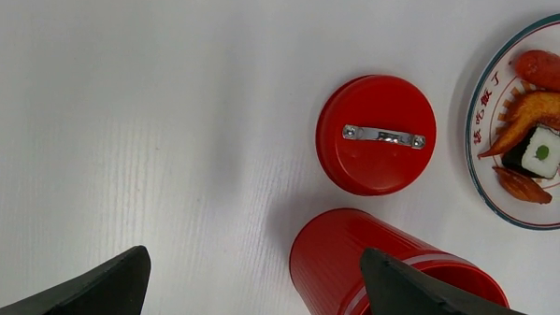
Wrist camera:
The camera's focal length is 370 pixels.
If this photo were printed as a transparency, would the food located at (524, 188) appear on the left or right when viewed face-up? right
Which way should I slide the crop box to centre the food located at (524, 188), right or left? right
